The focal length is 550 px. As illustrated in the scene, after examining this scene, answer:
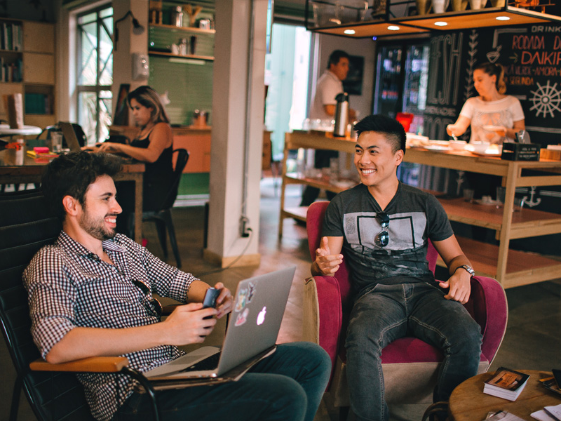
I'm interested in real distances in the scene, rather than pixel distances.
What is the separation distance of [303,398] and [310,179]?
12.8 ft

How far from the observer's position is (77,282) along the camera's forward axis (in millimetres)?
1576

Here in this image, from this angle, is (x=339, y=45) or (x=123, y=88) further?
(x=339, y=45)

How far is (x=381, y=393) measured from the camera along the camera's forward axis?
191cm

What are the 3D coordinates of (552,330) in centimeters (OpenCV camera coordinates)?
(169, 75, 335)

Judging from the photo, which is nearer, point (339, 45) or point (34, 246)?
point (34, 246)

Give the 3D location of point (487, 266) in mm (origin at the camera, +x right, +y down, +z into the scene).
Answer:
(1406, 378, 3673)

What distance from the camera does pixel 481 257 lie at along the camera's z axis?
3.89 metres

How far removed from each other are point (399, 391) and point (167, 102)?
506 centimetres

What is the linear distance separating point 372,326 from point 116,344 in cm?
97

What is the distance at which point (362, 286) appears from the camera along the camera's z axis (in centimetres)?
234

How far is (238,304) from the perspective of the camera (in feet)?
4.63

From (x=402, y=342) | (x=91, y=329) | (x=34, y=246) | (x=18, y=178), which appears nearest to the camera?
(x=91, y=329)

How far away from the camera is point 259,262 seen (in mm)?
4477

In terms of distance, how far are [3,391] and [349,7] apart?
3982 millimetres

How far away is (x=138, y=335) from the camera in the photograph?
149 centimetres

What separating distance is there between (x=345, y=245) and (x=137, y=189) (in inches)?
71.1

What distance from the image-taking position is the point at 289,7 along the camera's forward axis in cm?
799

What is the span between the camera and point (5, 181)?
11.3 ft

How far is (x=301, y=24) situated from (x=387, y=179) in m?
6.40

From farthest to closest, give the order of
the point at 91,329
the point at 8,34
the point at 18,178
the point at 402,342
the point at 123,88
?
the point at 8,34
the point at 123,88
the point at 18,178
the point at 402,342
the point at 91,329

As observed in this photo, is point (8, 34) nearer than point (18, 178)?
No

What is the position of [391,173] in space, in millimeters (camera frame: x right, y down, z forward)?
(488, -161, 2384)
